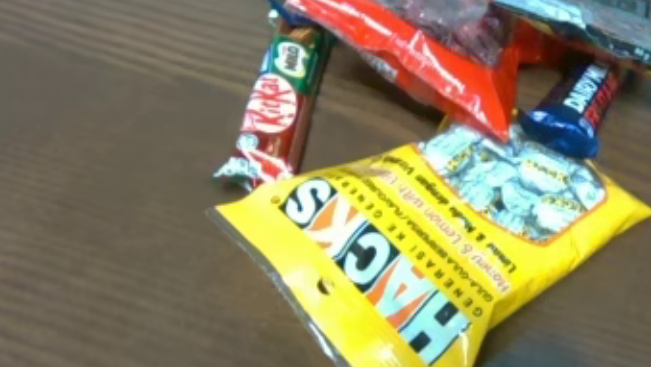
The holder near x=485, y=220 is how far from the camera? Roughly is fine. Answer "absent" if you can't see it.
absent
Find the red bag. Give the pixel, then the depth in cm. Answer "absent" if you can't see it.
x=427, y=20, 29 centimeters
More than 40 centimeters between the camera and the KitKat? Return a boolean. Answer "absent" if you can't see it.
False
